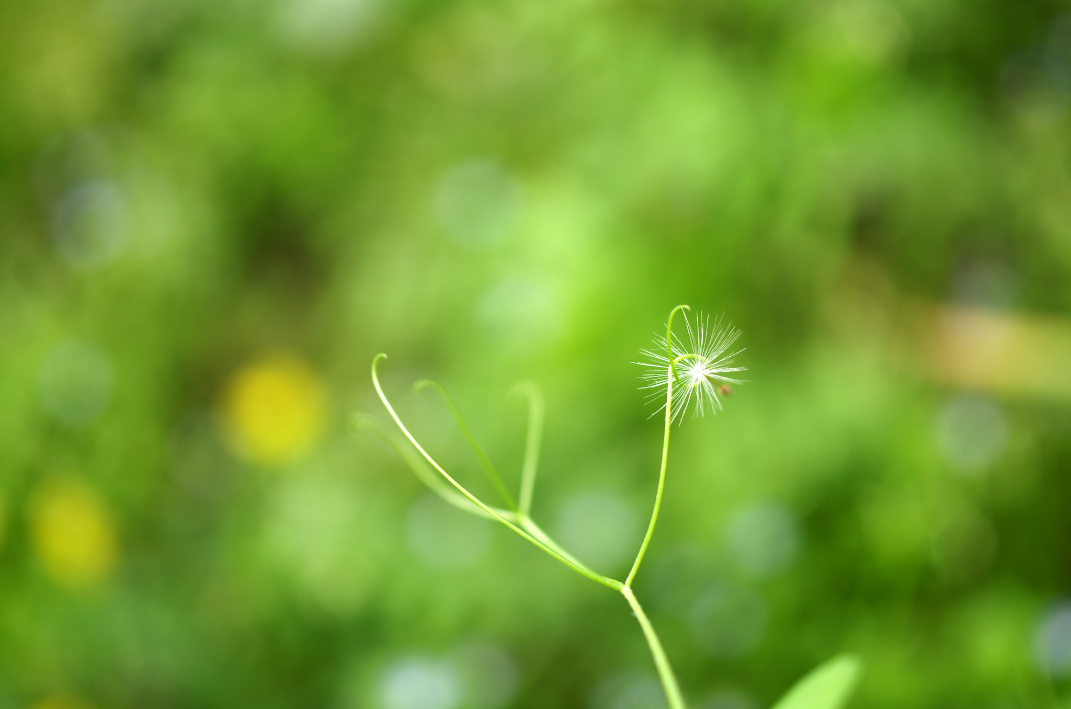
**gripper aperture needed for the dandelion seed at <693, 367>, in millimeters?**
13 millimeters wide.

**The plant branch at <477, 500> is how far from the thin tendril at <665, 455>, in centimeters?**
1.7 centimeters

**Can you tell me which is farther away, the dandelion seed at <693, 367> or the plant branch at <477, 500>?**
The dandelion seed is deeper.

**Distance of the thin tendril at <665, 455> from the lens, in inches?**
About 4.4 inches from the camera.

